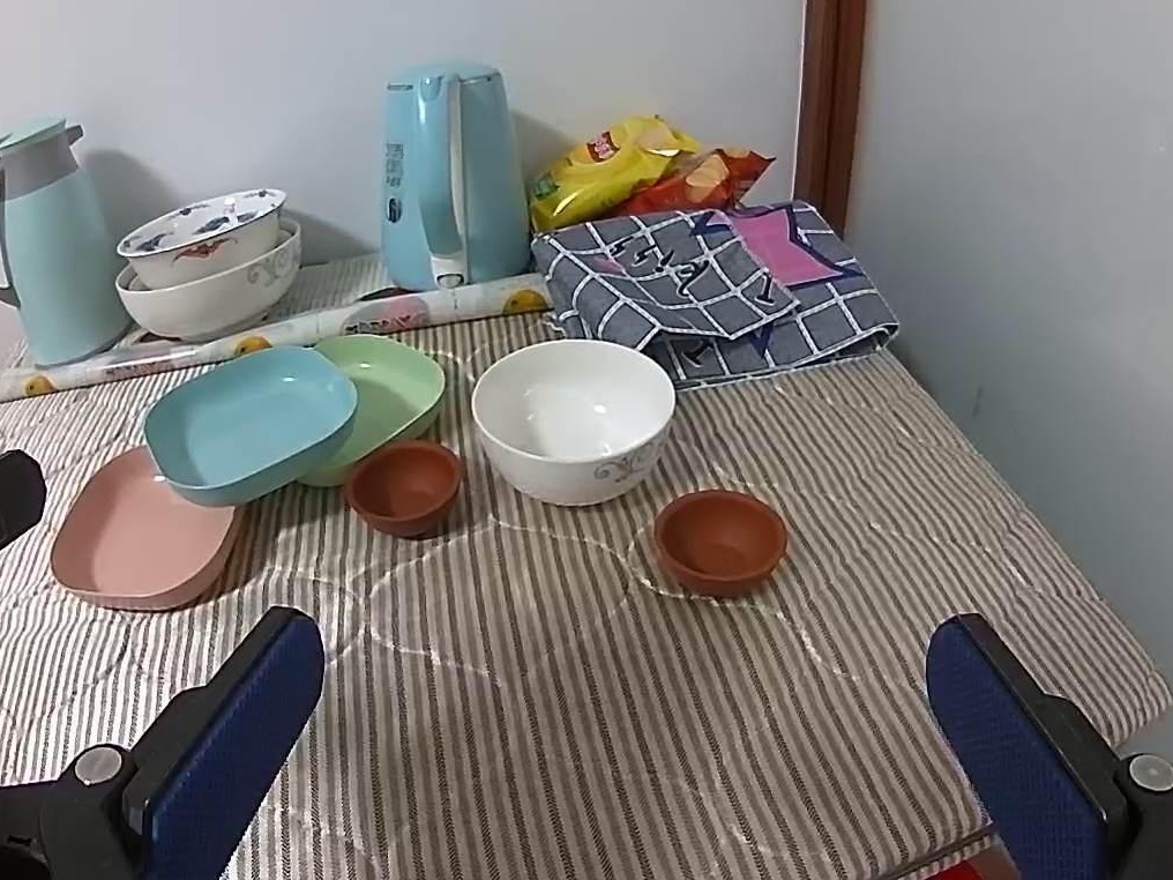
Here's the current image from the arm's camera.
Prompt: Please determine how far apart the white bowl at pixel column 569, row 419 and the blue kettle at pixel column 454, row 210 are.
Response: 9.3 inches

Prompt: What's the distance between the small brown bowl at pixel column 717, row 539 and the light blue thermos jug at pixel column 64, row 262?
Response: 25.6 inches

Prompt: I'm about to grab the white bowl at pixel column 569, row 419. How wide is it?
Response: 4.6 inches

Prompt: Depth reading at the white bowl at pixel column 569, row 419?
Response: 18.5 inches

Prompt: Please tell me the depth of the blue kettle at pixel column 454, row 210 as seen from the camera.
Response: 22.9 inches

Prompt: depth from camera for the light blue thermos jug at pixel column 64, row 262
Response: 20.5 inches

